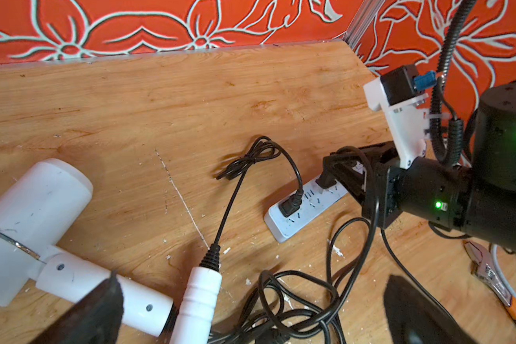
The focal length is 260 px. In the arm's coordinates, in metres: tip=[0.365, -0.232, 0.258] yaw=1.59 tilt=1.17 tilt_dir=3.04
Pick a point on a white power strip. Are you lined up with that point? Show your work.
White power strip: at (319, 198)
Where the gripper would land if lowered straight down: (193, 339)
Offset right in the picture ~ 0.163 m
Offset up in the picture ~ 0.164 m
Picture right, in the arm's axes = (cos(yaw), sin(yaw)) = (cos(1.59), sin(1.59)) = (-0.019, 1.000)
Picture up, in the arm's axes = (-sin(yaw), cos(yaw)) = (-1.000, -0.019)
Move = offset right * picture right + offset up * picture up = 0.163 * (-0.019, 1.000) + 0.164 * (-1.000, -0.019) = (-0.167, 0.160) m
New position = tip + move = (0.365, -0.232) + (-0.167, 0.160) = (0.198, -0.072) m
Length of the move = sqrt((-0.167)**2 + 0.160**2) = 0.231 m
Lined up (within 0.02 m)? 0.231 >= 0.02, so no
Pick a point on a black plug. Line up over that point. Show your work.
Black plug: at (269, 343)
Where the gripper would land if lowered straight down: (193, 339)
Offset right in the picture ~ 0.080 m
Offset up in the picture ~ -0.001 m
Picture right, in the arm's axes = (cos(yaw), sin(yaw)) = (cos(1.59), sin(1.59)) = (-0.019, 1.000)
Picture up, in the arm's axes = (-sin(yaw), cos(yaw)) = (-1.000, -0.019)
Move = offset right * picture right + offset up * picture up = 0.080 * (-0.019, 1.000) + (-0.001) * (-1.000, -0.019) = (-0.001, 0.080) m
New position = tip + move = (0.365, -0.232) + (-0.001, 0.080) = (0.364, -0.152) m
Length of the move = sqrt((-0.001)**2 + 0.080**2) = 0.080 m
Already lined up (within 0.02 m)? 0.080 >= 0.02, so no
